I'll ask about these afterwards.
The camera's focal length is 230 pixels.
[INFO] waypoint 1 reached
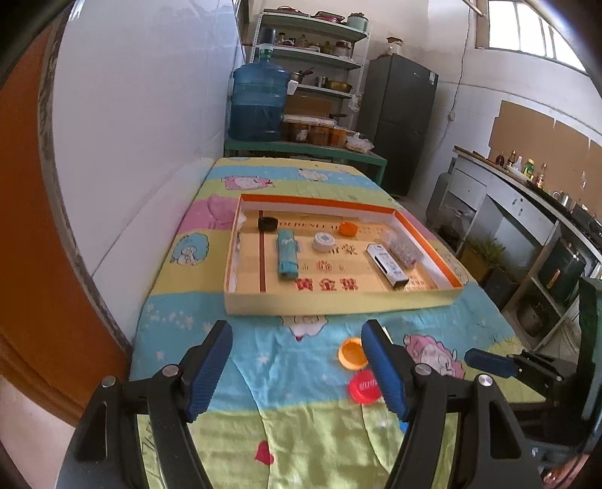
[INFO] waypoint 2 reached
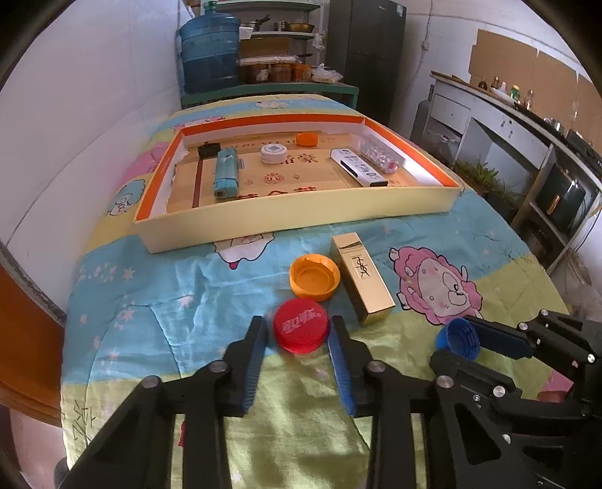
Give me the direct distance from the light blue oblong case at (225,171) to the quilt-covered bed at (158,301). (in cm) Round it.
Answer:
14 cm
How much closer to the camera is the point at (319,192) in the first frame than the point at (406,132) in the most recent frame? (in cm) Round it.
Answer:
134 cm
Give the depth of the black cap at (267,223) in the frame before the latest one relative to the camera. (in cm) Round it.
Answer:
33 cm
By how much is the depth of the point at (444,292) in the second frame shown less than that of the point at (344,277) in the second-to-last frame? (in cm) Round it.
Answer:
14 cm
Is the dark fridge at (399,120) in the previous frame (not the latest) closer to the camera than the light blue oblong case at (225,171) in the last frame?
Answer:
no
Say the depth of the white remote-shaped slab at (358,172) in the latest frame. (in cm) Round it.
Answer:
22 cm
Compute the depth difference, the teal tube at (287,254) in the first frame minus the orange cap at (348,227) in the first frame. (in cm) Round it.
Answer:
-8 cm
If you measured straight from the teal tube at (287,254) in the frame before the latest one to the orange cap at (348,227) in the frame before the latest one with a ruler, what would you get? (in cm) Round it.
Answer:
13 cm
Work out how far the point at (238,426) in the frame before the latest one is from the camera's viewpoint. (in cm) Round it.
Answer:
13 cm
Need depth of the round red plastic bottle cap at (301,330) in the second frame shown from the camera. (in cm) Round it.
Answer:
11 cm
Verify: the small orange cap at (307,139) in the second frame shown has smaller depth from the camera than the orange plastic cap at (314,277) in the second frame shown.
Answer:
no
